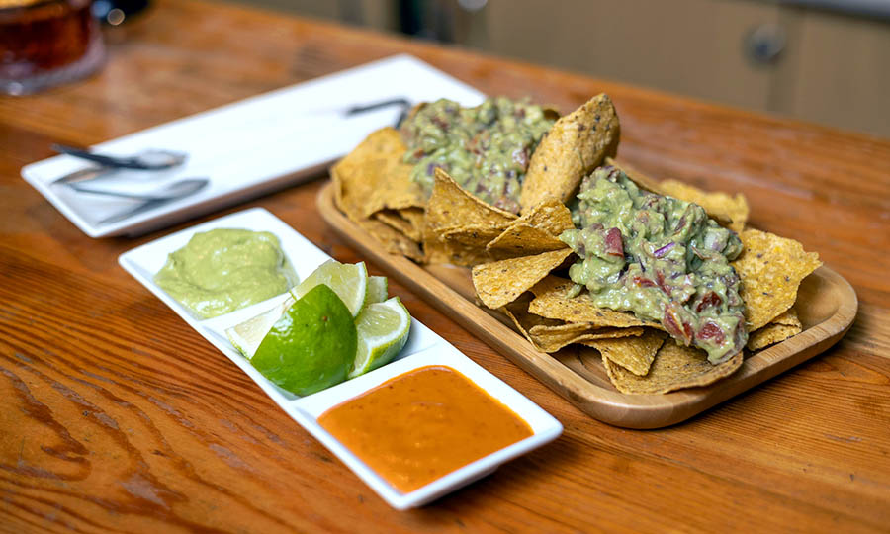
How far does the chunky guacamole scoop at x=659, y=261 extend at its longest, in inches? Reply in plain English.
Best guess, 4 inches.
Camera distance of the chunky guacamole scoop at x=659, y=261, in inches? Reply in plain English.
Approximately 27 inches.
